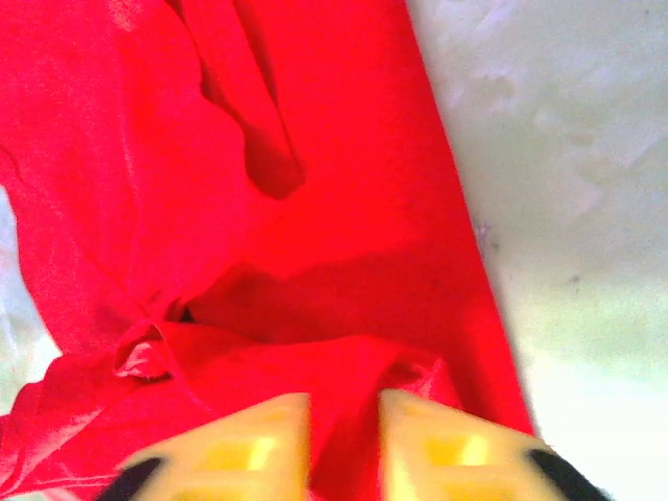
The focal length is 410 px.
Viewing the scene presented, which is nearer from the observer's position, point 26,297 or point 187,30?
point 187,30

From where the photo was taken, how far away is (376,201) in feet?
0.409

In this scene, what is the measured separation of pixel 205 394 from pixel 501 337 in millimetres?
97

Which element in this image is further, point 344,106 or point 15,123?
point 15,123

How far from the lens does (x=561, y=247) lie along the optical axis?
0.352 ft

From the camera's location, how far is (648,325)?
10.1 centimetres

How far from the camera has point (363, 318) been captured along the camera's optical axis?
13.4cm

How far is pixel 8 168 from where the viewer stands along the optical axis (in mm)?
218

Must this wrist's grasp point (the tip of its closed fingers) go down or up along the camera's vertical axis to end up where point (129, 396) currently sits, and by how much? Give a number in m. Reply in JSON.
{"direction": "down", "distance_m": 0.022}

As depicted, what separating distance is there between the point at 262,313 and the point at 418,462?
0.099 metres

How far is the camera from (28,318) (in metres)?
0.281

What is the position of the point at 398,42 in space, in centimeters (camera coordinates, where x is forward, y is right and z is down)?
(11.5, 1.7, -6.0)

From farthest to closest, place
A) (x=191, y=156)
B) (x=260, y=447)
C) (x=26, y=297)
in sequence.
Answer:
(x=26, y=297) → (x=191, y=156) → (x=260, y=447)

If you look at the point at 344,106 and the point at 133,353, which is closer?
the point at 344,106

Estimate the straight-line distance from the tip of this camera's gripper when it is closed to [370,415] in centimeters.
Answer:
0.6

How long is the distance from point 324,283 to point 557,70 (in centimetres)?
9.0

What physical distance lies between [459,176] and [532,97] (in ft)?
0.088

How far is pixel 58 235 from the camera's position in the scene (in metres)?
0.213

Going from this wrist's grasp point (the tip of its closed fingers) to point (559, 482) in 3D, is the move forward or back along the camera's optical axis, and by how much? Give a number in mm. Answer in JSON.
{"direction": "back", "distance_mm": 37}

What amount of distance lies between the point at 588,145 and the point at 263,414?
0.322ft

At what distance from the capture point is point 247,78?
0.443 feet

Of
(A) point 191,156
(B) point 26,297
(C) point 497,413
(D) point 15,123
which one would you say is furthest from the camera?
(B) point 26,297

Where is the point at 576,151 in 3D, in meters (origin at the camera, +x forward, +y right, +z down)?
(0.101, 0.060, -0.025)

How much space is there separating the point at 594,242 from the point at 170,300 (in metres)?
0.149

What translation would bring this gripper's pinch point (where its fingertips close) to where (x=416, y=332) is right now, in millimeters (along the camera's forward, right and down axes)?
(33, 23, -11)

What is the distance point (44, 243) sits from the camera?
0.729ft

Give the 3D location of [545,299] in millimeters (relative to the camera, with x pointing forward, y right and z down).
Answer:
(112, 58, 13)
